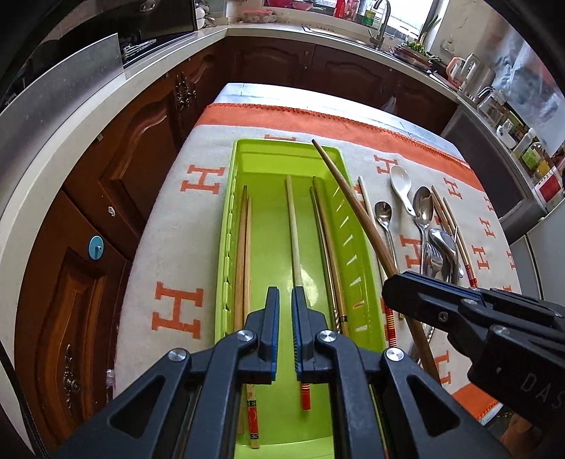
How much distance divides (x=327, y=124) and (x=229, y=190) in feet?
0.833

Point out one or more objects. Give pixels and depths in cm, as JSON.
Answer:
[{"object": "green tray", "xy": [357, 275], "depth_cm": 17.5}]

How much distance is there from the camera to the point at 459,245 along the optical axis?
248 millimetres

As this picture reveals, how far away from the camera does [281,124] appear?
311 millimetres

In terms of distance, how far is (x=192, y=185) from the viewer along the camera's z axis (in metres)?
0.229

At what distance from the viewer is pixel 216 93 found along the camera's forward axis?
0.658m

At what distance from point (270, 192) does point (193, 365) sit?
0.648 feet

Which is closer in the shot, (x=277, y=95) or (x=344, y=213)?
(x=344, y=213)

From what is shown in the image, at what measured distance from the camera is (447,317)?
0.067 metres

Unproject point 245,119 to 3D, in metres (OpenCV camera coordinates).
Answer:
(-0.057, -0.191, 0.306)

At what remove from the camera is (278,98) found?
1.206 feet

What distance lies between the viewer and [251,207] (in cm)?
22.2

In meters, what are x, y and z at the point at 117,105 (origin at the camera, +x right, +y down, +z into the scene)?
(-0.233, -0.191, 0.197)

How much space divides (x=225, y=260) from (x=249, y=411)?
4.85 inches

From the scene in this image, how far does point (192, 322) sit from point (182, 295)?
2.6 centimetres

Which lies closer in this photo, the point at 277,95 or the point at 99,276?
the point at 99,276

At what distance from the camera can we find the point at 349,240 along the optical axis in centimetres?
19.4

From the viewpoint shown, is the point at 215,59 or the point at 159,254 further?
the point at 215,59
